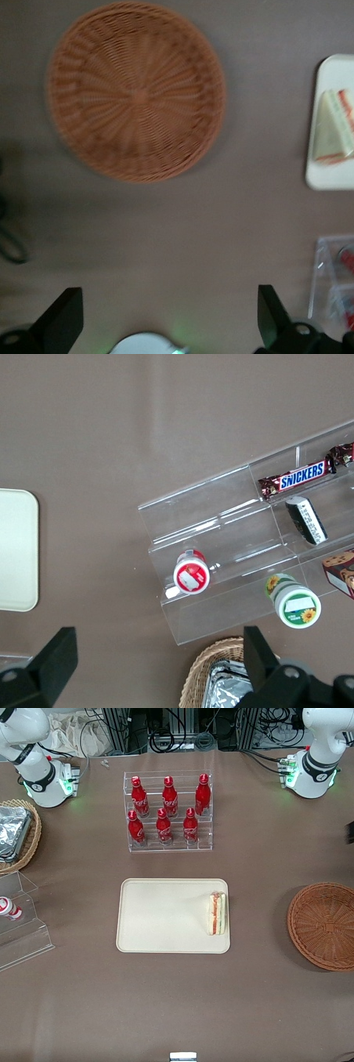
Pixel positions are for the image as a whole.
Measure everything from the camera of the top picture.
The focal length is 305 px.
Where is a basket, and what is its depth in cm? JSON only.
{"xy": [136, 92], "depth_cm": 54.1}
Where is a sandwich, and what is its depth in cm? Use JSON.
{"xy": [338, 127], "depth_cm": 55.8}
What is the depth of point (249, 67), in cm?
56.3
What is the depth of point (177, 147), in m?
0.568
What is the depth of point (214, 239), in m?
0.651
